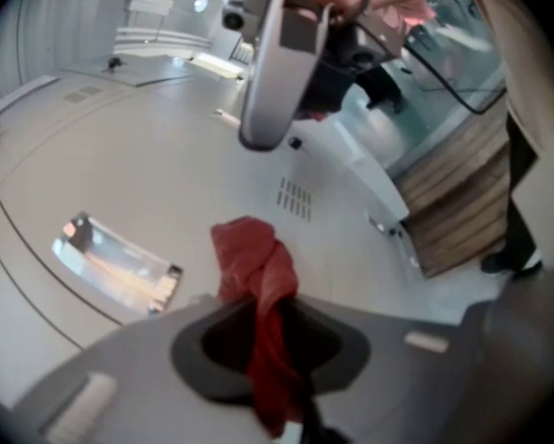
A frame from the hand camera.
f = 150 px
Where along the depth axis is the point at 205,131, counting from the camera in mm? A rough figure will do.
193 mm
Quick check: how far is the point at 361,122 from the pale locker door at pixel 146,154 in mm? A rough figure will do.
1086 mm
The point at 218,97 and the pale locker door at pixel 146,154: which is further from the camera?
The point at 218,97
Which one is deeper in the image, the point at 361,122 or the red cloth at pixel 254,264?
The point at 361,122
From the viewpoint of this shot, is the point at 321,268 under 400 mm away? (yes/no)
Yes
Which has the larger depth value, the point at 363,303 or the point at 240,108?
The point at 240,108
